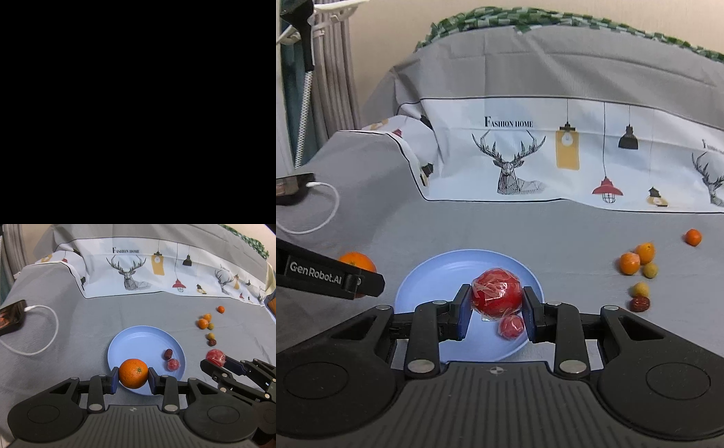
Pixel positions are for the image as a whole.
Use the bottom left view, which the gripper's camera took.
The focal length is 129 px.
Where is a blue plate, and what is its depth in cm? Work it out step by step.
Pixel: (138, 343)
Edge pixels: (109, 344), (184, 356)
Apparent span = sqrt((184 - 109)**2 + (356 - 344)**2) = 76 px
True span ~ 19.6 cm
Distance = focal length * true span / apparent span = 129 * 19.6 / 76 = 33.3 cm
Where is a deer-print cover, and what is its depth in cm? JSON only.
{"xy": [155, 268], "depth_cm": 54.3}
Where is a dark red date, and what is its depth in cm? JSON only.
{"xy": [167, 353], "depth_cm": 32.5}
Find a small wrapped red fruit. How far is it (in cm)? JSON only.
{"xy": [173, 364], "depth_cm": 29.7}
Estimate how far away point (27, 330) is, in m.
0.168
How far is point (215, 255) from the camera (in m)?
0.505
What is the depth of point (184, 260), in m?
0.528
